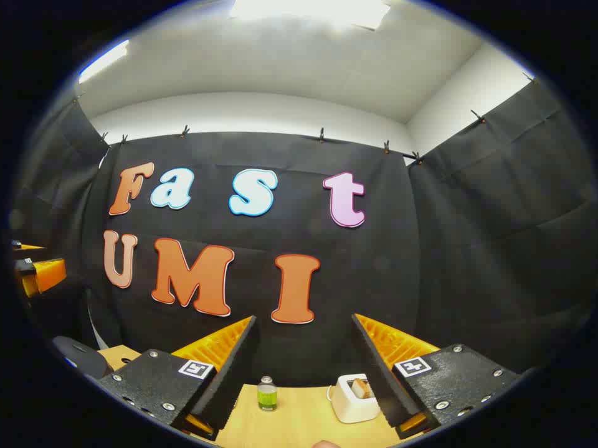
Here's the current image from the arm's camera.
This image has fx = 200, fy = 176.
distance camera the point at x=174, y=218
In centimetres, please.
73.2 centimetres.

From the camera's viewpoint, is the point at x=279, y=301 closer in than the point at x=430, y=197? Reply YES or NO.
YES.

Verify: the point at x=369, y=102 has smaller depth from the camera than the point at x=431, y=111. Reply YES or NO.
NO.

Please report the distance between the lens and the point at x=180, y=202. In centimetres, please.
76.0 centimetres.

